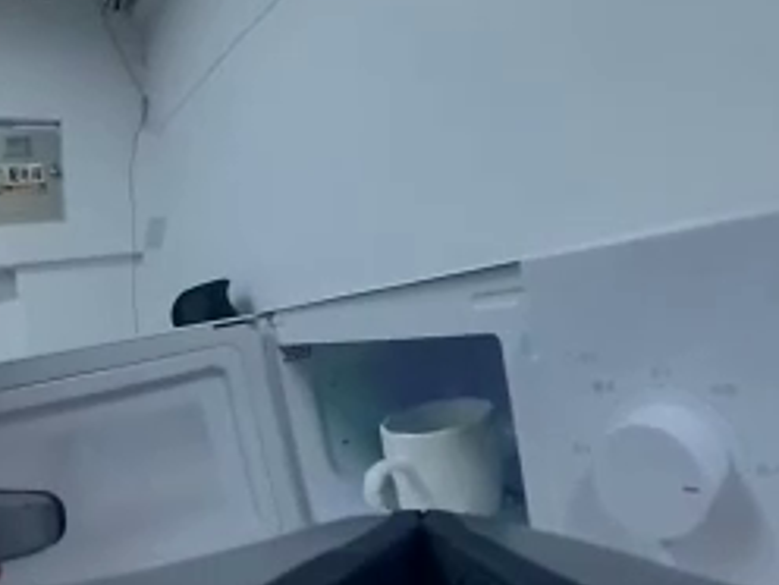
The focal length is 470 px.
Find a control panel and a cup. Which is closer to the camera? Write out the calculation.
Control panel: pixel (667, 419), depth ≈ 12.3 cm
Cup: pixel (438, 460), depth ≈ 35.2 cm
Comparison: 12.3 < 35.2
Closer: control panel
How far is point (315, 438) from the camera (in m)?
0.46
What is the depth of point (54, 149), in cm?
211.3
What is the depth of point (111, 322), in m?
2.27
